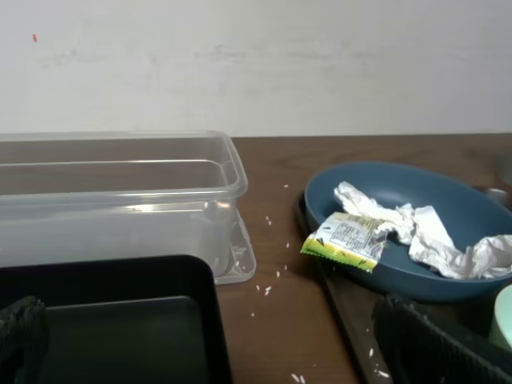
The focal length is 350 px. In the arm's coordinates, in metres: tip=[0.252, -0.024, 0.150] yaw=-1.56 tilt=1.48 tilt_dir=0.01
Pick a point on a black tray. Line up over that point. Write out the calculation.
Black tray: at (134, 320)
Going straight down, the gripper lands: below the image
Error right in the image: about -0.055 m
Error up in the image: about 0.123 m
Image right, in the arm's axes = (cos(yaw), sin(yaw)) = (cos(-1.56), sin(-1.56)) = (0.011, -1.000)
Image up, in the arm's axes = (-sin(yaw), cos(yaw)) = (1.000, 0.011)
Move = error right * image right + error up * image up = -0.055 * (0.011, -1.000) + 0.123 * (1.000, 0.011) = (0.122, 0.056) m
Goal = tip + move = (0.252, -0.024) + (0.122, 0.056) = (0.374, 0.032) m
Length of the move = sqrt(0.122^2 + 0.056^2) = 0.134 m
Lined up already (within 0.02 m)? 0.134 >= 0.02, so no
